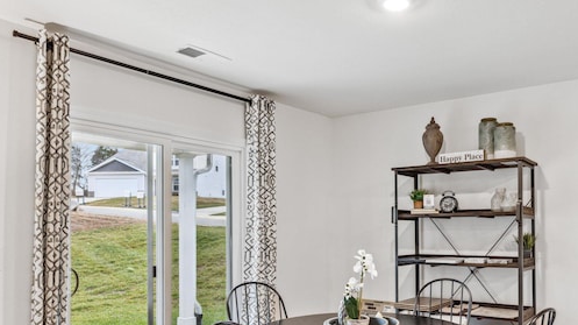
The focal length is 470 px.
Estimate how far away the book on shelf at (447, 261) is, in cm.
407.4
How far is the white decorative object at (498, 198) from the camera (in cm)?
378.9
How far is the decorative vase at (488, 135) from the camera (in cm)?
382.4
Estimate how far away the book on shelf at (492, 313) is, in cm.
374.4
